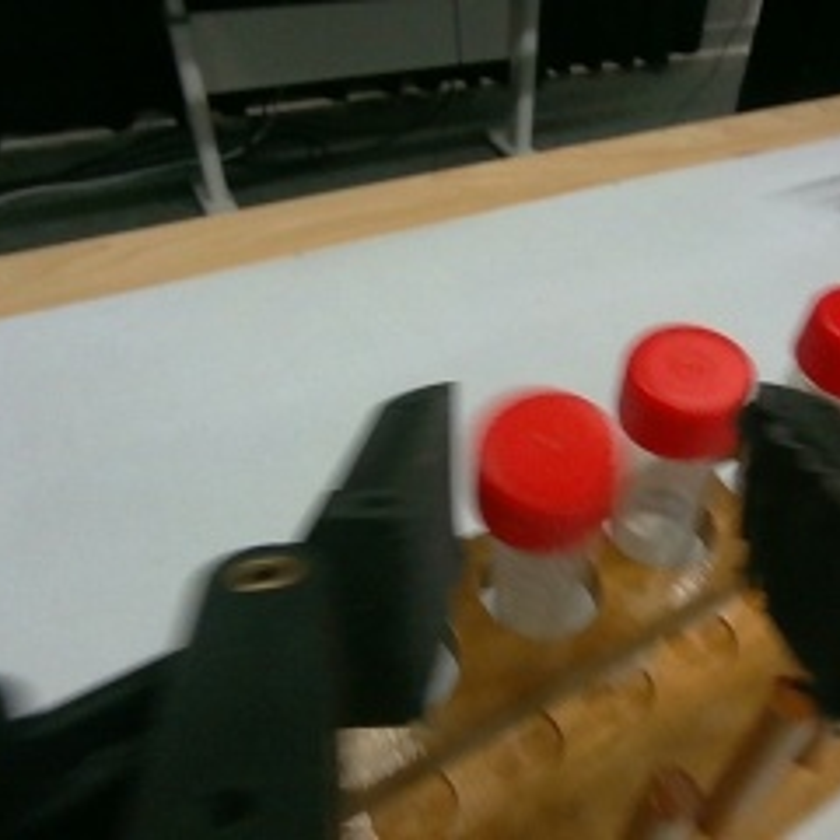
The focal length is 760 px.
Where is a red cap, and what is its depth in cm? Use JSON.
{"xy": [687, 372], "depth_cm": 11.6}
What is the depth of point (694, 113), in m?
2.23
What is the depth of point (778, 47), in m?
1.45
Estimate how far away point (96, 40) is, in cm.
172.9
